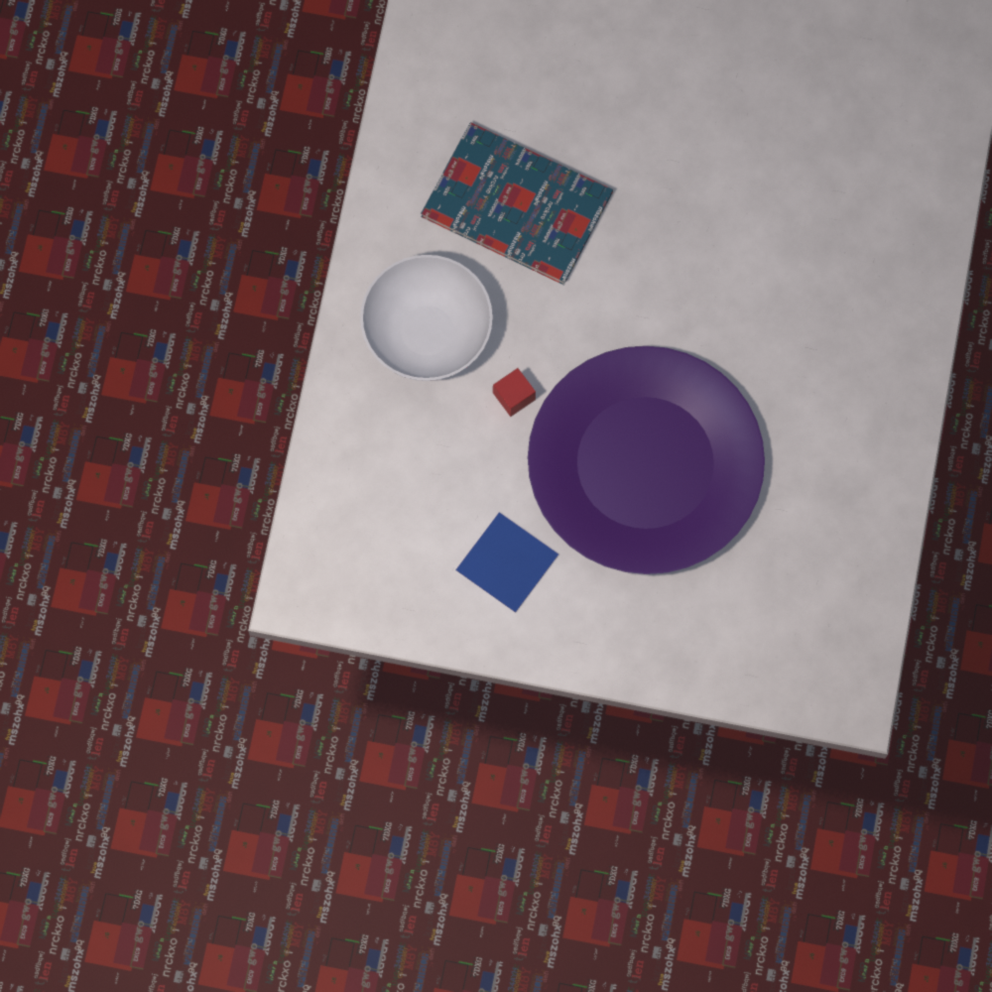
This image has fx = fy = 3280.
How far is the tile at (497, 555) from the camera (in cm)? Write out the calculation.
Physical size ≈ 8.2 cm
Endpoints: (477, 540), (536, 583)
Apparent size = √((536 - 477)² + (583 - 540)²) = 73 px
Depth = focal length · physical size / apparent size = 3280 · 8.2 / 73 = 368.4 cm
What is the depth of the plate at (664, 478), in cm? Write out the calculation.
Physical size ≈ 26.8 cm
Endpoints: (563, 377), (728, 542)
Apparent size = √((728 - 563)² + (542 - 377)²) = 233 px
Depth = focal length · physical size / apparent size = 3280 · 26.8 / 233 = 377.3 cm
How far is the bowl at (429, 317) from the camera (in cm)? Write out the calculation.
Physical size ≈ 14.9 cm
Endpoints: (360, 317), (491, 317)
Apparent size = 491 - 360 = 131 px
Depth = focal length · physical size / apparent size = 3280 · 14.9 / 131 = 373.1 cm
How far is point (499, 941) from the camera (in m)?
4.412
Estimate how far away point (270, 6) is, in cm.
476.5
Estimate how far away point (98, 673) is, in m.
4.506
